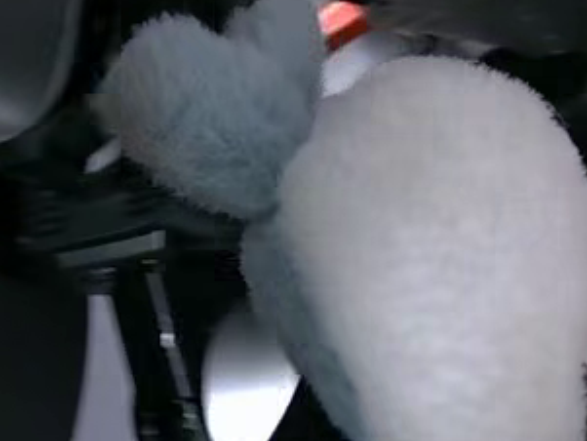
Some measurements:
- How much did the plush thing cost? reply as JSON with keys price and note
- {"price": null, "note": "can't tell the price from a photo"}
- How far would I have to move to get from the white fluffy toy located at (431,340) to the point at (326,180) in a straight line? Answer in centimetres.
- ~1.7 cm.
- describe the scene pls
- A fuzzy plush-like object, pale white with grey-blue parts, fills much of the view up close. Behind it are dark, blurry mechanical-looking parts with some light grey and white surfaces. A bit of orange-red shows at the top.
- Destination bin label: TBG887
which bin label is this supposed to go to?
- TBG887
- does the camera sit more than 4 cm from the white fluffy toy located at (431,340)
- Yep.
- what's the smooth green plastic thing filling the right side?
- Not green plastic, it's white and fuzzy.
